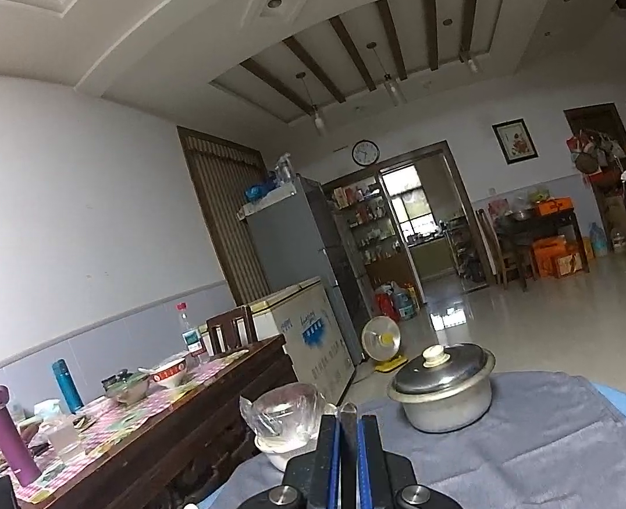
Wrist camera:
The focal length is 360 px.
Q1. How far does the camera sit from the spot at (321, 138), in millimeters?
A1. Depth: 4950 millimeters.

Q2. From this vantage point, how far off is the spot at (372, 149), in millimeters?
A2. Looks like 4819 millimeters.

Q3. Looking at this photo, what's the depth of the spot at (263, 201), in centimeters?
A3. I'd say 335.7 centimeters.

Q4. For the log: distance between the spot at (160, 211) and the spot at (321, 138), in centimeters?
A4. Looks like 310.3 centimeters.

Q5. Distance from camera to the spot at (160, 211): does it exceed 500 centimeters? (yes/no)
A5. no

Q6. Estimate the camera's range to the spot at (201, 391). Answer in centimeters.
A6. Roughly 76.1 centimeters.

